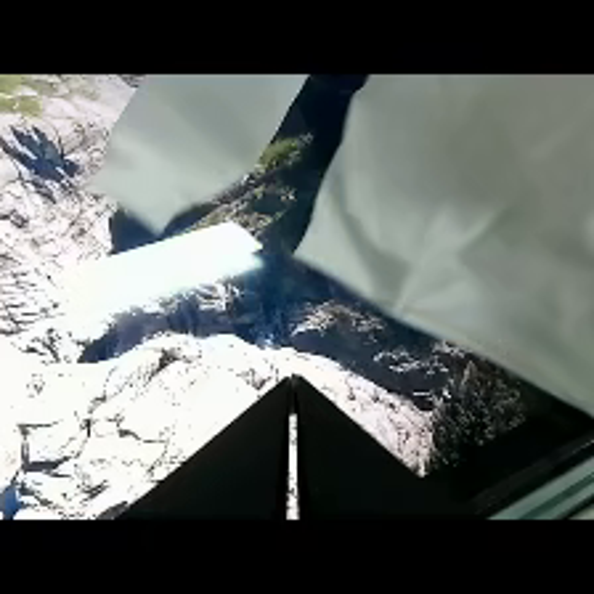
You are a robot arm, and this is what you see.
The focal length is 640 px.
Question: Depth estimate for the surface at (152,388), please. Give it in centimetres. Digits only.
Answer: 52.0

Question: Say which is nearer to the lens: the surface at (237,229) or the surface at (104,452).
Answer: surface at (104,452)

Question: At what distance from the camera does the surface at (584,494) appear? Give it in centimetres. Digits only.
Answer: 62.6

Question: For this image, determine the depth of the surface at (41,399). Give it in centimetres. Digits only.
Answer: 49.6

